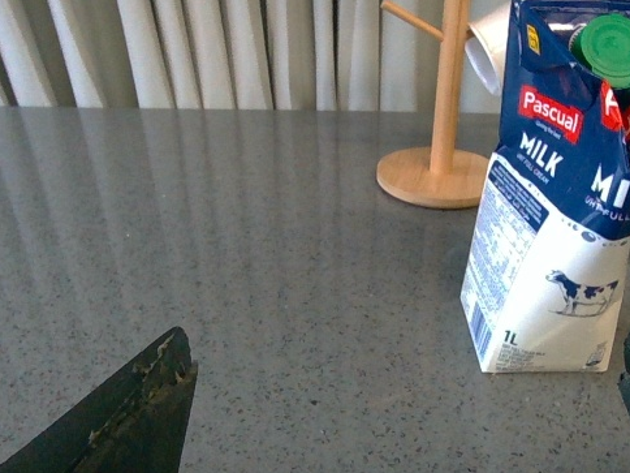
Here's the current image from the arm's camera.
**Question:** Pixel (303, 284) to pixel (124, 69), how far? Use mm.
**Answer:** 513 mm

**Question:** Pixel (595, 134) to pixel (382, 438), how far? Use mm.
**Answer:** 175 mm

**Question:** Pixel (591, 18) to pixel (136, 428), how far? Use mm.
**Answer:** 238 mm

